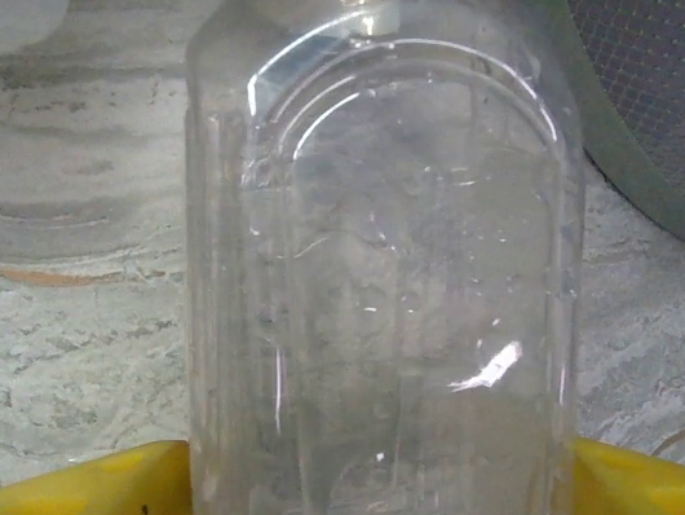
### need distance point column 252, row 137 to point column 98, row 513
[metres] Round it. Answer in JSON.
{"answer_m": 0.06}

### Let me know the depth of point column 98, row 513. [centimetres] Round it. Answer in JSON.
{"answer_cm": 6}

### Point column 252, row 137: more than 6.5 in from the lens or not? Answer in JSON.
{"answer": false}

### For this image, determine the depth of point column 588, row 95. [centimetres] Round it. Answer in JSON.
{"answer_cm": 12}

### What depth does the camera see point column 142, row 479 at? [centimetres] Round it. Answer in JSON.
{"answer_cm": 8}

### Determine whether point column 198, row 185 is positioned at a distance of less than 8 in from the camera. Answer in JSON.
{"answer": true}

